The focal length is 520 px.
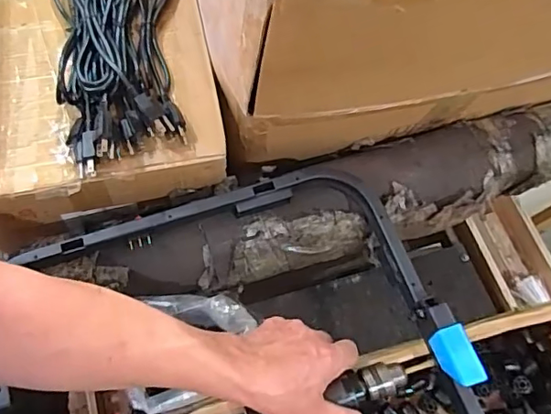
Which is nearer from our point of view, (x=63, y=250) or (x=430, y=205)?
(x=63, y=250)

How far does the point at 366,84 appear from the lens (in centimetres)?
56.2

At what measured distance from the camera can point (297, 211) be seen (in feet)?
2.20

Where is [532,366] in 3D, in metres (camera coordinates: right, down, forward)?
(0.334, 0.207, 0.779)

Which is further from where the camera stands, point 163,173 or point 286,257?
point 286,257

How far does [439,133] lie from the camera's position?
73.3cm

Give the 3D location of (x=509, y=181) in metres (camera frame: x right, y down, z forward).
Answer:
(0.308, -0.038, 0.750)

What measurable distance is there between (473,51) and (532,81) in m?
0.16

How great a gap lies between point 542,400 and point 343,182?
409 mm

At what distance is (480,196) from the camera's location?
2.339ft

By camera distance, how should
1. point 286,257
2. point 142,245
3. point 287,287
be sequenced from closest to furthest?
point 142,245, point 286,257, point 287,287

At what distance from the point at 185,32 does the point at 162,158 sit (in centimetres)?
19.3

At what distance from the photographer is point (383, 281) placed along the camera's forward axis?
3.222 feet

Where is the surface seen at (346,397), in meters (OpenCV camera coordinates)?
(0.067, 0.190, 0.566)

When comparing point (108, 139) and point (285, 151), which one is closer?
point (108, 139)

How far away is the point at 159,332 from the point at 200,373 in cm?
5.2

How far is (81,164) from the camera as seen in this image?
575mm

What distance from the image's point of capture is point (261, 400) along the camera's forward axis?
499mm

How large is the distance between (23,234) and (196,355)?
325 mm

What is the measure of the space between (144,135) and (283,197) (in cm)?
18.4

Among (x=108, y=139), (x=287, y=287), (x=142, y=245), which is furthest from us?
(x=287, y=287)

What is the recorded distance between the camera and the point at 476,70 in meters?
0.60

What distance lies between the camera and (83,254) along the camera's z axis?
23.44 inches
